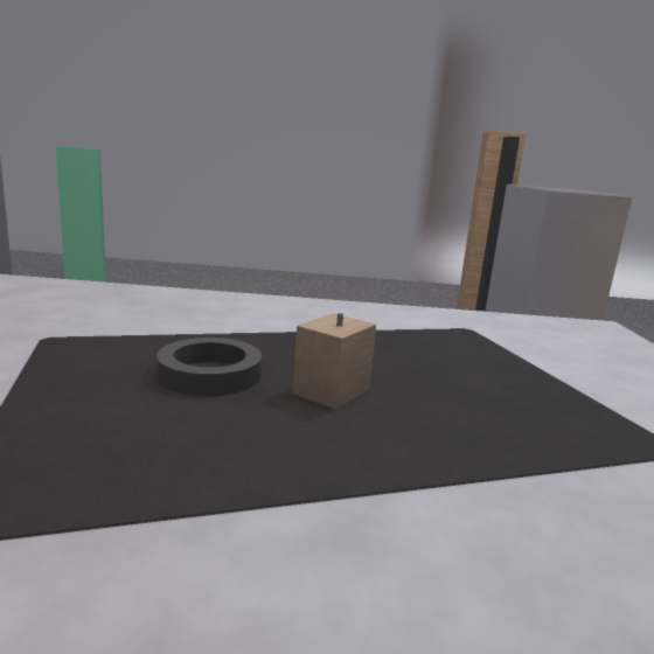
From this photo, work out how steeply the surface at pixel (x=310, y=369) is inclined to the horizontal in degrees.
90
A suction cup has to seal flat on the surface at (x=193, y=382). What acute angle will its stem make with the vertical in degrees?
90
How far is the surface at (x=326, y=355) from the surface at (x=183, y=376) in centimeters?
14.1
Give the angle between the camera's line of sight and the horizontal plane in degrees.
17
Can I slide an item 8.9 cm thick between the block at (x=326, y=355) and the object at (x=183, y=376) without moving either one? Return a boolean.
False
